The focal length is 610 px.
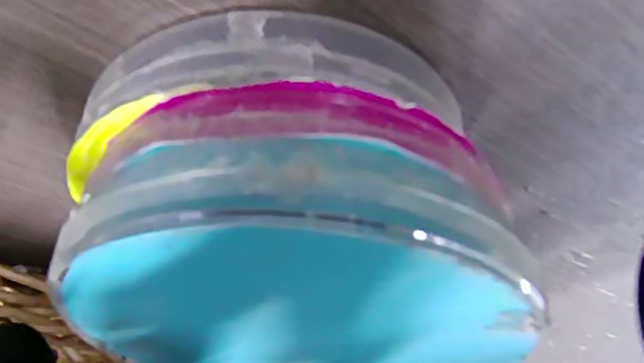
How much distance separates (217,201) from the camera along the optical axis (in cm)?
8.5

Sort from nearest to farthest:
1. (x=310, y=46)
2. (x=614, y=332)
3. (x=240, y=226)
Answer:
(x=240, y=226)
(x=310, y=46)
(x=614, y=332)

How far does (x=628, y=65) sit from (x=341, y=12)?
0.186 feet

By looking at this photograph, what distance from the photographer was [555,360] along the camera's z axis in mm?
293

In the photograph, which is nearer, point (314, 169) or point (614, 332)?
point (314, 169)

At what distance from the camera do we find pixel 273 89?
0.10 metres

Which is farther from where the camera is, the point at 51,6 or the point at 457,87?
the point at 457,87

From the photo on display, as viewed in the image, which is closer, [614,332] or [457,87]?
[457,87]

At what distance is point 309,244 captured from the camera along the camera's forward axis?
0.09 metres

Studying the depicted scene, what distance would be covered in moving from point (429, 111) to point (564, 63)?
0.04 meters

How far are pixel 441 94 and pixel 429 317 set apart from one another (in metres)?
0.05

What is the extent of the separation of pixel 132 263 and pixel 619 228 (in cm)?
14.8

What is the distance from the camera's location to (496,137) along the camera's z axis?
0.504 feet

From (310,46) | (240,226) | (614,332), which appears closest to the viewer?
(240,226)

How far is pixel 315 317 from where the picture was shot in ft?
0.35

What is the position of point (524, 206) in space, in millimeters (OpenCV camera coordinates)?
(52, 8, 180)

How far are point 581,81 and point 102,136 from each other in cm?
9.5

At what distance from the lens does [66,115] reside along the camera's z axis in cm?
13.8

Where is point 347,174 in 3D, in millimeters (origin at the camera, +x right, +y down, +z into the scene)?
(3, -1, 90)

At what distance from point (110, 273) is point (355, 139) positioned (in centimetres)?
4.3

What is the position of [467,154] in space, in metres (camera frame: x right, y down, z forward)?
(0.023, -0.004, 0.112)

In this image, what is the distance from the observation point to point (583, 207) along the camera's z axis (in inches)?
7.10

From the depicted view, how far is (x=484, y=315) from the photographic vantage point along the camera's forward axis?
0.348 ft
